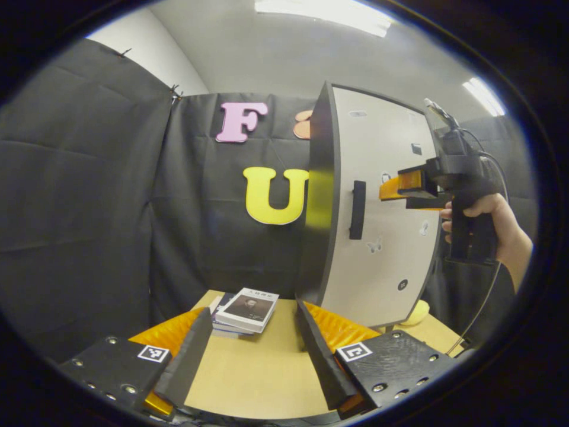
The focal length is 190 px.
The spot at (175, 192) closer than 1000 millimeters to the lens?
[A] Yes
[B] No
[A]
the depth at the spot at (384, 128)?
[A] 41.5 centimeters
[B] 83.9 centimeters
[A]
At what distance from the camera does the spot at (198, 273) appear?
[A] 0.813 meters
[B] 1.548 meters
[A]
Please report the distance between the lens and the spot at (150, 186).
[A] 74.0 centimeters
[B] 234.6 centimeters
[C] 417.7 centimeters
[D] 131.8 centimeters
[A]
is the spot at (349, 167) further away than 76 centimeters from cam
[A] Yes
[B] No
[B]
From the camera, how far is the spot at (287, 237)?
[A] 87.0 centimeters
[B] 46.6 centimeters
[A]
